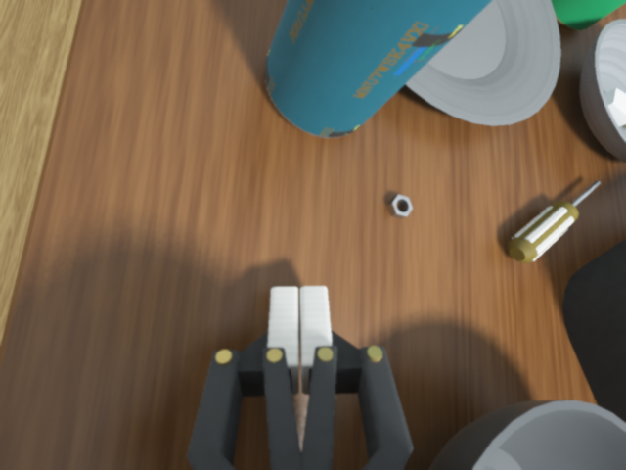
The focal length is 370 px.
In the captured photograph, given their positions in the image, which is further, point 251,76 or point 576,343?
point 576,343

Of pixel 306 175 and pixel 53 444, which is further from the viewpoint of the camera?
pixel 306 175

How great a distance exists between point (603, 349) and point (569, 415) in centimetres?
6.3

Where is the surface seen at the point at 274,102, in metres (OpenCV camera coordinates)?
(-0.016, -0.056, 0.155)

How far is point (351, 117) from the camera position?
0.479 feet

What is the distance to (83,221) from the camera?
0.416 feet

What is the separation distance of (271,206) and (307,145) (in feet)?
0.110

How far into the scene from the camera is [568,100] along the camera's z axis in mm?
238

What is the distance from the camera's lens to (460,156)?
195 mm

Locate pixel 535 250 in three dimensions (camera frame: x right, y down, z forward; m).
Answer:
(0.110, 0.008, 0.182)

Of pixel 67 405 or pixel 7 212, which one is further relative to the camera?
pixel 7 212

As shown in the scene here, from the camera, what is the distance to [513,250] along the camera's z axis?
0.613 ft

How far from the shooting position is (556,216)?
0.630 ft

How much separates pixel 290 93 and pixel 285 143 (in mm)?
23

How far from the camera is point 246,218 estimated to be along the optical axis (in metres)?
0.147

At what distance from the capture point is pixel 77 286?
0.123m

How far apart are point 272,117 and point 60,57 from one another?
973 millimetres

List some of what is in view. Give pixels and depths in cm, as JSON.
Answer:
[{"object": "plug", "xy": [617, 105], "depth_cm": 23.0}, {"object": "nut", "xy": [404, 205], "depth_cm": 17.3}, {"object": "plate", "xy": [496, 65], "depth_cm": 21.2}, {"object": "screwdriver", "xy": [545, 228], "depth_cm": 18.7}]
